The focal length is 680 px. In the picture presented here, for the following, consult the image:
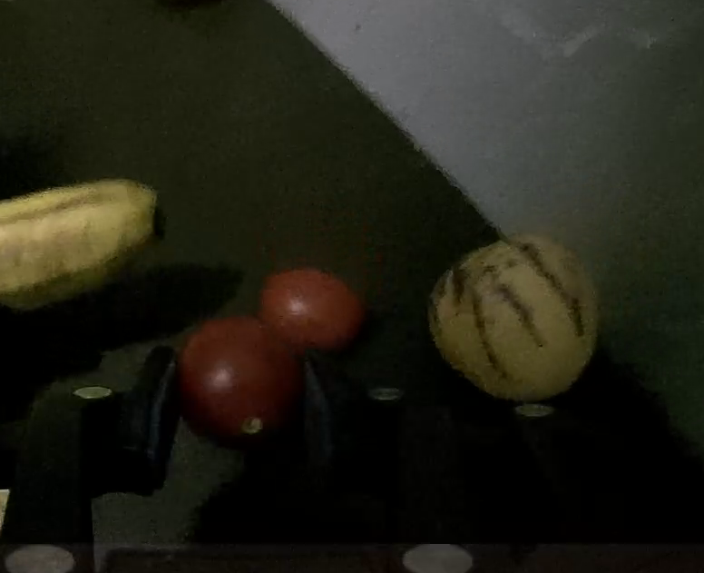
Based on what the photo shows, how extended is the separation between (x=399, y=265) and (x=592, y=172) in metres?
0.08

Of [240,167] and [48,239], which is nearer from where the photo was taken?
[48,239]

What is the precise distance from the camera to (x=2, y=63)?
0.33m

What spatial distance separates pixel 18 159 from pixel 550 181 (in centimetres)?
23.1

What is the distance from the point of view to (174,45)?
1.122ft

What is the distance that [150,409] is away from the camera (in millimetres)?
105

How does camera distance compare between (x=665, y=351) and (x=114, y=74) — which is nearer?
(x=665, y=351)

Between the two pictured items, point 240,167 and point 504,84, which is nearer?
point 504,84

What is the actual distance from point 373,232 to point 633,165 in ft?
0.35

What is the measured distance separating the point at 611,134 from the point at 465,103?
7.7 cm

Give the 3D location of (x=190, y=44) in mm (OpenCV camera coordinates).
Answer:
(-86, -130, 344)

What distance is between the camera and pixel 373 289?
0.25 m

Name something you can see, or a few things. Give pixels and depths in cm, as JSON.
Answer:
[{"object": "dark red tomato", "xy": [238, 378], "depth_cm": 12.7}, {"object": "striped melon", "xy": [514, 319], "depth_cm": 18.5}]

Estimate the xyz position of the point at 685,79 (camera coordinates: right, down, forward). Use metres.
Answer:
(0.092, -0.052, 0.161)

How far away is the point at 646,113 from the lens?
7.07 inches

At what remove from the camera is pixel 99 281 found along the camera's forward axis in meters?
0.19

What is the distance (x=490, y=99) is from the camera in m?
0.24

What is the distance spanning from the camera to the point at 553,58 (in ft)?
0.67
